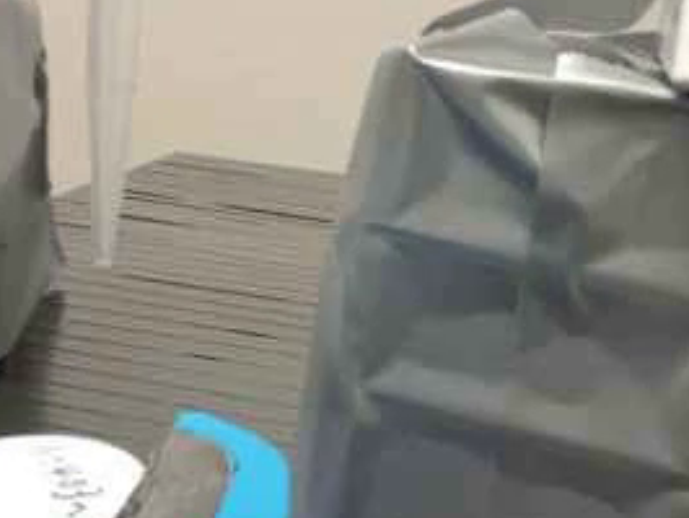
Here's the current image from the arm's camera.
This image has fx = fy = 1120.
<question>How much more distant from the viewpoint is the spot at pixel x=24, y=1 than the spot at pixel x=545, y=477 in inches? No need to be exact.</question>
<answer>5 inches</answer>
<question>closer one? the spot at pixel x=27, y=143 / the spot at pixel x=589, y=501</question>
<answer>the spot at pixel x=589, y=501</answer>
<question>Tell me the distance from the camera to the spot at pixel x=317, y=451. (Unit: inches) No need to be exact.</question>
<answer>9 inches</answer>
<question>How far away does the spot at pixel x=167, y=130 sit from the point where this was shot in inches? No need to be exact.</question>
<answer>37 inches</answer>
